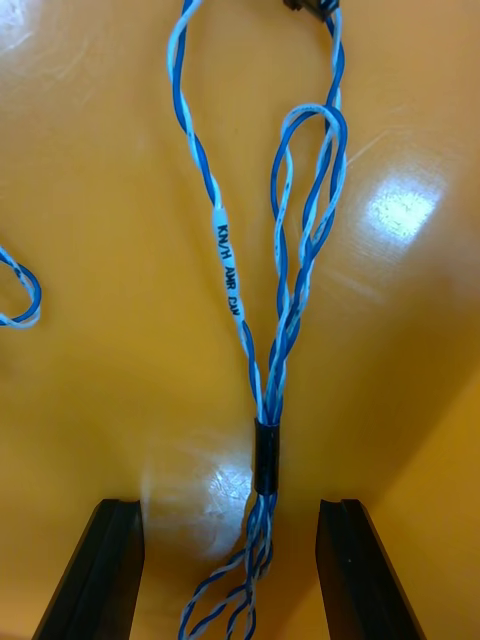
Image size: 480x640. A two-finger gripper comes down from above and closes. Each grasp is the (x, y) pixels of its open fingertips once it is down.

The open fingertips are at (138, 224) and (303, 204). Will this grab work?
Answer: Yes

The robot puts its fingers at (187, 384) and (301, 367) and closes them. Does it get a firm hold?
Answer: No

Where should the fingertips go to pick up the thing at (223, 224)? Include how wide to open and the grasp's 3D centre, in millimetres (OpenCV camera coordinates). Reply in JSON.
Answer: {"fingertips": [[162, 269], [289, 248]], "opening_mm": 26, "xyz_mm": [-1, -12, 78]}

